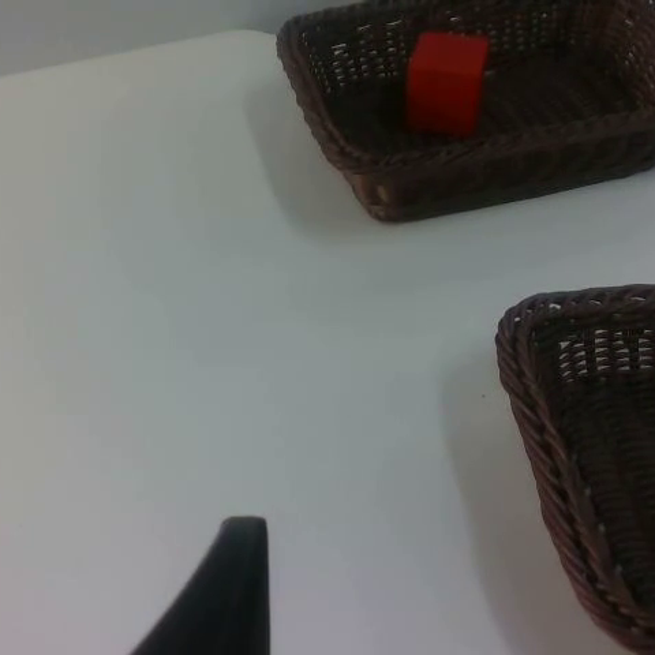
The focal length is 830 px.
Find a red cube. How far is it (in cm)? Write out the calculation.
Pixel: (446, 62)
Edge pixels: (438, 132), (451, 34)
Span in the image = sqrt((451 - 438)^2 + (132 - 34)^2) = 99 px
Real span: about 6.6 cm
Distance from the camera = focal length * real span / span in the image = 830 * 6.6 / 99 = 55.3 cm
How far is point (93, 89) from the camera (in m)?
0.696
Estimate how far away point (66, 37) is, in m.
0.702
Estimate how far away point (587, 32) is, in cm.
66.1
